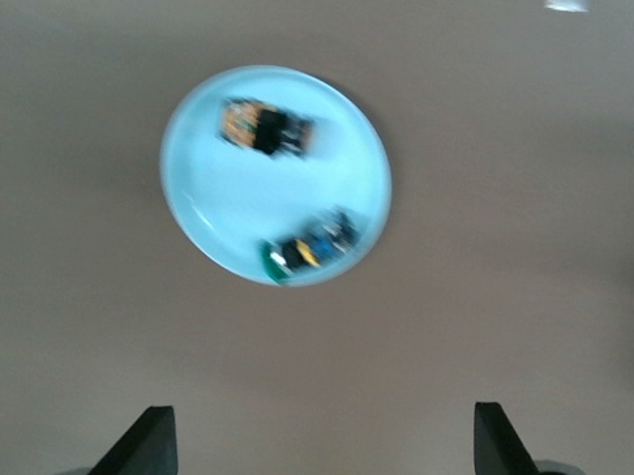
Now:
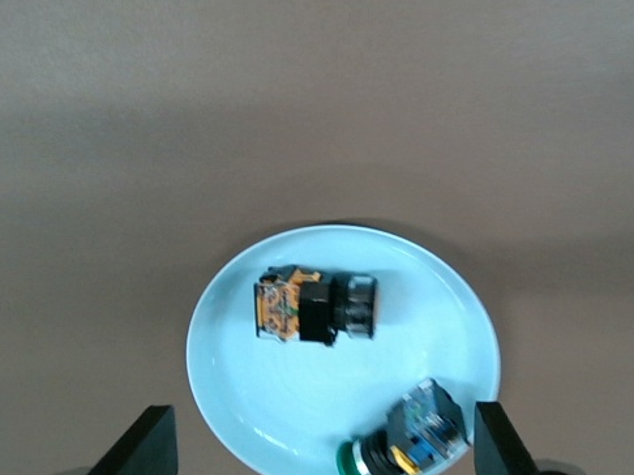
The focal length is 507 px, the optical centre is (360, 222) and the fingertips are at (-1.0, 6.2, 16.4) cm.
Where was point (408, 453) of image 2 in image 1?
[314, 250]
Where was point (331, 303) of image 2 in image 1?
[281, 127]
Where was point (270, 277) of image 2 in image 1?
[239, 101]
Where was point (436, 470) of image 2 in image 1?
[333, 268]
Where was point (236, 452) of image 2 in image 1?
[186, 229]
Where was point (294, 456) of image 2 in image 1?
[229, 246]
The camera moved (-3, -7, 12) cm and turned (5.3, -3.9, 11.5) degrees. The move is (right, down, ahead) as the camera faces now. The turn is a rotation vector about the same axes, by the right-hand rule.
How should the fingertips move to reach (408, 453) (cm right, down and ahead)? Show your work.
Same point in image 1: (314, 250)
Lens distortion: small
Without the rotation = (314, 250) rotated by (-5.3, 3.9, -11.5) degrees = (359, 302)
Disparity in y = 302 - 453 = -151 px
Pixels from centre = 302 - 222 = 80 px
Depth = (focal length · move down - pixels from centre · move ahead) / disparity = (507 · (-7) - 80 · 12) / (-151) = (-3549 - 960) / (-151) = -4509 / (-151) = 29.9 cm
Right of the camera = (x - centre x) · depth / focal length = (408 - 360) · 29.9 / 507 = 2.8 cm
Down from the camera = (y - centre y) · depth / focal length = (453 - 222) · 29.9 / 507 = 13.6 cm
Offset = (right, down, depth) - fingertips = (2.8, 13.6, 29.9) - (-1.0, 6.2, 16.4) = (3.8, 7.4, 13.5) cm
Would the fingertips close on that exact spot? no
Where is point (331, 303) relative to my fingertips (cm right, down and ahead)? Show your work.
Same point in image 1: (281, 127)
Lens distortion: small
Without the rotation = (281, 127) rotated by (-5.3, 3.9, -11.5) degrees = (304, 189)
Disparity in y = 189 - 303 = -114 px
Pixels from centre = 189 - 222 = -33 px
Depth = (focal length · move down - pixels from centre · move ahead) / disparity = (507 · (-7) - (-33) · 12) / (-114) = (-3549 - (-396)) / (-114) = -3153 / (-114) = 27.7 cm
Right of the camera = (x - centre x) · depth / focal length = (331 - 360) · 27.7 / 507 = -1.6 cm
Down from the camera = (y - centre y) · depth / focal length = (303 - 222) · 27.7 / 507 = 4.4 cm
Offset = (right, down, depth) - fingertips = (-1.6, 4.4, 27.7) - (-1.0, 6.2, 16.4) = (-0.6, -1.8, 11.3) cm
Would the fingertips close on that exact spot? no
